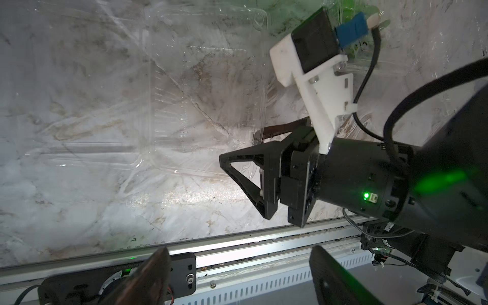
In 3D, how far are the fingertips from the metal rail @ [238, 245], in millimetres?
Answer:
249 millimetres
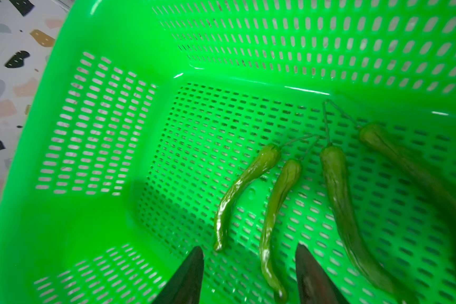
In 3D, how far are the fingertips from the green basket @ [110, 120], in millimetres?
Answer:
198 millimetres
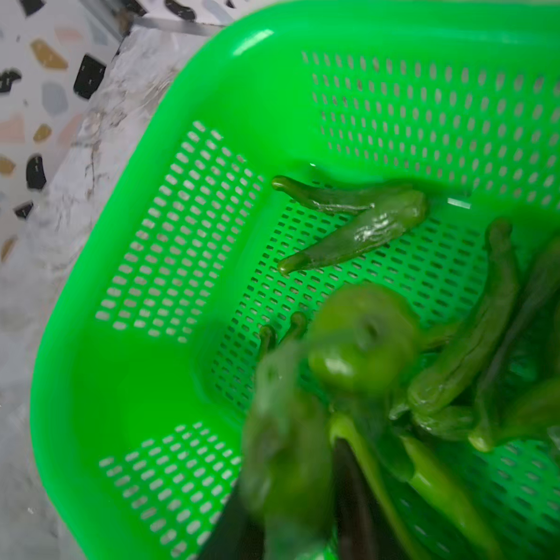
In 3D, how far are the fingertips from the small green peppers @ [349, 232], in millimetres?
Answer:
140 millimetres
